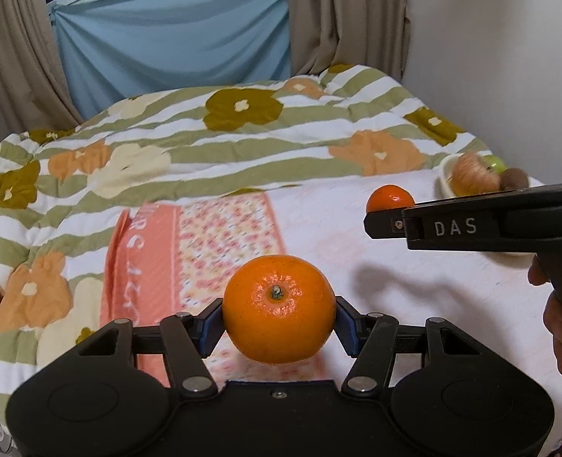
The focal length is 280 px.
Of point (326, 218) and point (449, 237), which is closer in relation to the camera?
point (449, 237)

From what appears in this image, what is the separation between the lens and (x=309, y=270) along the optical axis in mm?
132

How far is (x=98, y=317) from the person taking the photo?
42.0 cm

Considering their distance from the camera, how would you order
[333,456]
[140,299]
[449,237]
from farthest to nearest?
[140,299] > [449,237] > [333,456]

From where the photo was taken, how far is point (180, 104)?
903 millimetres

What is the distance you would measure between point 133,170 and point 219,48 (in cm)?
88.2

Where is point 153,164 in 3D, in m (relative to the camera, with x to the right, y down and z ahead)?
(-0.346, -0.177, 0.692)

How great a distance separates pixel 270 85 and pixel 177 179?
706 mm

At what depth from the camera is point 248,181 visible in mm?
660

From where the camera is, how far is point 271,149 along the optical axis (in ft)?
2.412

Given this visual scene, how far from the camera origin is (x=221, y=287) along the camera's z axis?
0.826ft

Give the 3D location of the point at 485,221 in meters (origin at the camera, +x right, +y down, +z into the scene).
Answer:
(0.073, -0.003, 0.080)

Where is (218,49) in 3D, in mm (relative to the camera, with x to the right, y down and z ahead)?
(-311, -895, 1168)

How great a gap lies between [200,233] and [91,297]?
351 millimetres

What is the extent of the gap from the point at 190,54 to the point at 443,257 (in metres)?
1.394

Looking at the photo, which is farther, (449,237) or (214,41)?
(214,41)

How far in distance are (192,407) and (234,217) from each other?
271 millimetres

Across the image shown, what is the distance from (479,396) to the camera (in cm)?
4.5

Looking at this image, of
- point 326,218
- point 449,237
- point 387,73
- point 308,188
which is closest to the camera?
point 449,237

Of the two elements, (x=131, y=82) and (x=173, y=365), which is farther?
(x=131, y=82)

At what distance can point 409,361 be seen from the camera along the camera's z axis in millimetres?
191

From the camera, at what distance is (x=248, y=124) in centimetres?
81.4

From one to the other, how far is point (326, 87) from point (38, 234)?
1208mm
